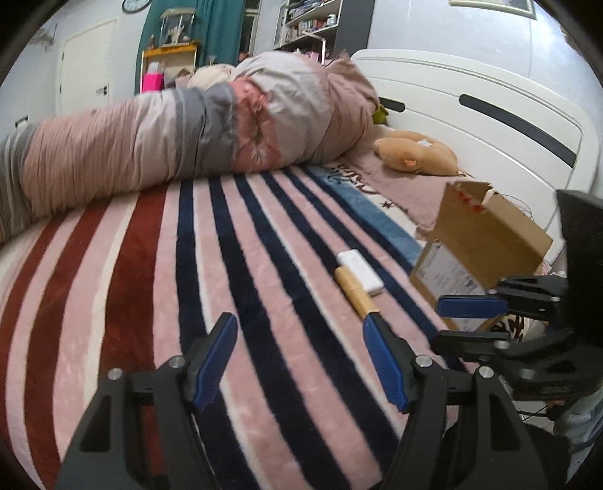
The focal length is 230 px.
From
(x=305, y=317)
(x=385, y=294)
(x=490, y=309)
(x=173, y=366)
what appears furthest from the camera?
(x=385, y=294)

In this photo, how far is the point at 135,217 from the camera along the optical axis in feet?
1.22

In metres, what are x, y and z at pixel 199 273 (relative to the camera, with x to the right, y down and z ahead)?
(-0.137, 0.024, 0.292)

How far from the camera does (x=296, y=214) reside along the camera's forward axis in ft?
1.48

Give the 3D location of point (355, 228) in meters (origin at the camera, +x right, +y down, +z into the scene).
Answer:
(0.105, -0.053, 0.438)

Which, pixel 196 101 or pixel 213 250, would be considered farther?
pixel 196 101

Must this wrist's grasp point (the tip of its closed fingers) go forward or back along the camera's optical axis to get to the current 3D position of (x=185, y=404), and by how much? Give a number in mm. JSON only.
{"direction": "back", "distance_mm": 76}

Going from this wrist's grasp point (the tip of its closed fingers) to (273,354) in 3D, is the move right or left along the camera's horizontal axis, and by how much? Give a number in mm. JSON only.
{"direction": "left", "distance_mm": 28}

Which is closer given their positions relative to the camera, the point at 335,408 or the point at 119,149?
the point at 335,408

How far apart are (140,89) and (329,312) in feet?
9.12

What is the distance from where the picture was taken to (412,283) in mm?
335

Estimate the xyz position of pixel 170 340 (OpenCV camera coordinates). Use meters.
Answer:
(-0.139, 0.091, 0.208)

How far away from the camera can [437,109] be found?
710mm

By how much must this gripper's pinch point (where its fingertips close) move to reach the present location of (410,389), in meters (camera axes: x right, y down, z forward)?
(0.038, 0.011, -0.068)

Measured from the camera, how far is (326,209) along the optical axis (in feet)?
1.58

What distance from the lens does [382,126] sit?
808 millimetres

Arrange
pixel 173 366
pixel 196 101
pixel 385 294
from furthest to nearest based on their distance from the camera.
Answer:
pixel 196 101 > pixel 385 294 > pixel 173 366

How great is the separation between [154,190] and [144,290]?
327mm

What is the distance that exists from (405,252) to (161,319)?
40.1cm

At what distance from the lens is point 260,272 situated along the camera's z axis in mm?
311

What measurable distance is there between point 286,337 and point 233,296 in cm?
8.3

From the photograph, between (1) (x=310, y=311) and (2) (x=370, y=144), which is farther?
(2) (x=370, y=144)

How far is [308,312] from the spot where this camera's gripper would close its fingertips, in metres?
0.14

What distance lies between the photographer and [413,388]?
0.06 meters

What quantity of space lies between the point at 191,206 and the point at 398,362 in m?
0.46

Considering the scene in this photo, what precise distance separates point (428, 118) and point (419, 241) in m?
0.72

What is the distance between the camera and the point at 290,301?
0.918ft
